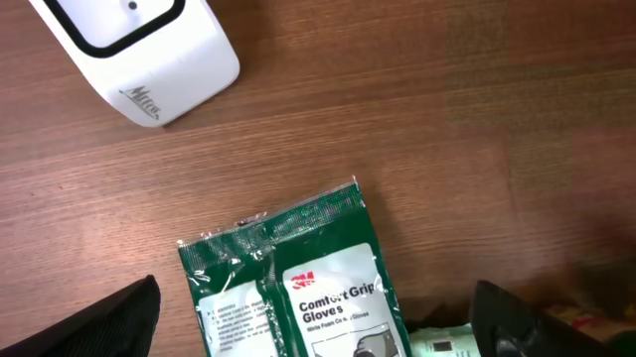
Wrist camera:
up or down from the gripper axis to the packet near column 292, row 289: down
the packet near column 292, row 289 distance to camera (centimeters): 20.6
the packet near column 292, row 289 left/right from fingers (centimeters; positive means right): -1.5
